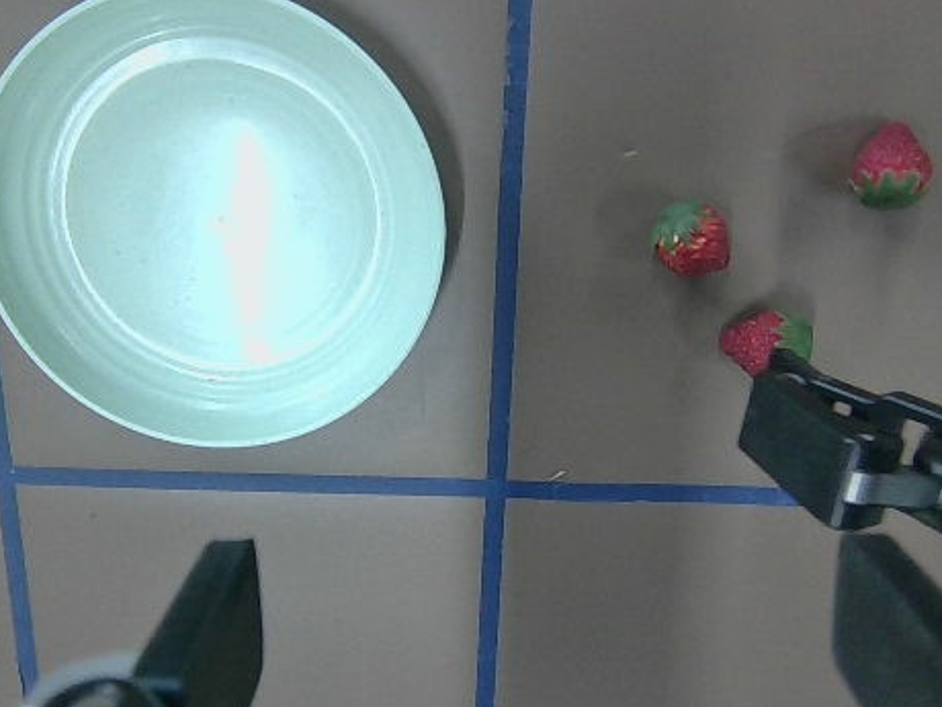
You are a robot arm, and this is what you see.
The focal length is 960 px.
<question>which one is shorter in length in real life, the plate near 207,228 or the strawberry near 691,234?</question>
<answer>the strawberry</answer>
<question>in this photo, which way does the strawberry near 691,234 have to slide to end up at the plate near 207,228: right or left?</question>
<answer>left</answer>
